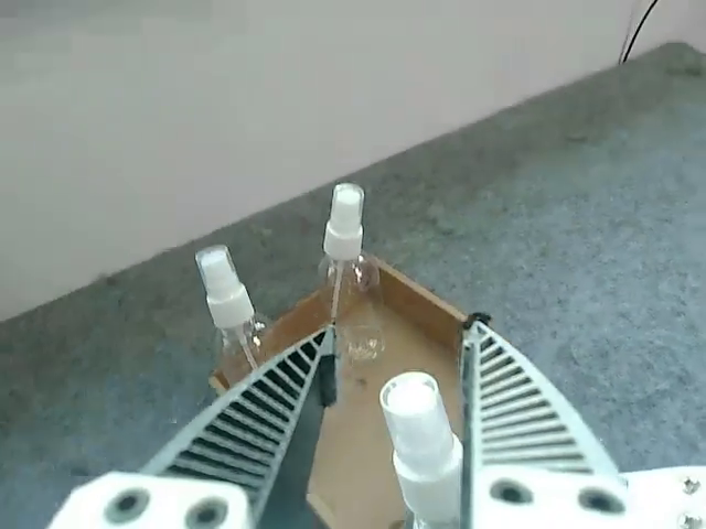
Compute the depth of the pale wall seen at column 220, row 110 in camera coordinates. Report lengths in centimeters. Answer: 44.0
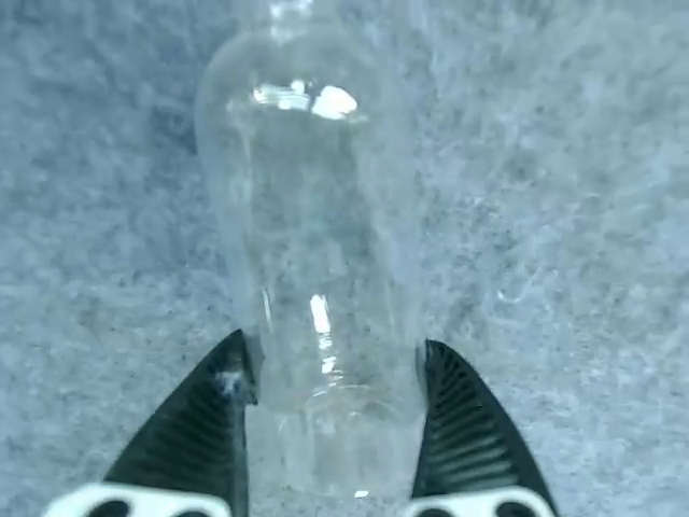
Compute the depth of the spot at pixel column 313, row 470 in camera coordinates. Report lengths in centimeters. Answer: 14.2
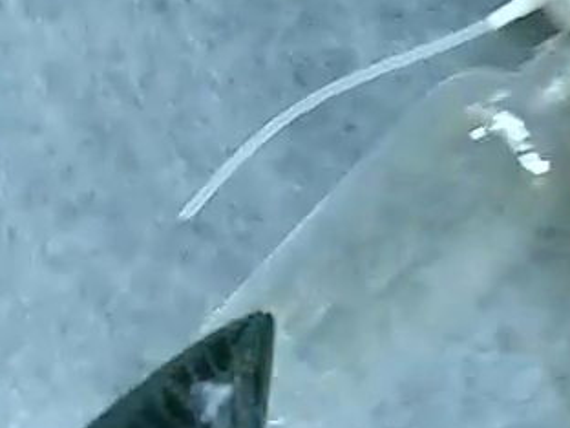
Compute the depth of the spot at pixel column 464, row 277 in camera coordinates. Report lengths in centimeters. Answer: 20.9
